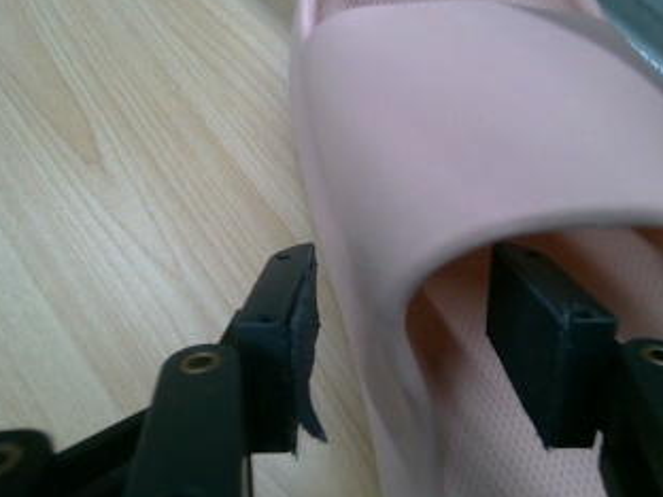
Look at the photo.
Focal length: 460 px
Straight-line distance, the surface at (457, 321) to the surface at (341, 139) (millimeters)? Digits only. 60
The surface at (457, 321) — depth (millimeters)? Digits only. 124
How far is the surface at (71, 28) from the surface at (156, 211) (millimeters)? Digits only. 87
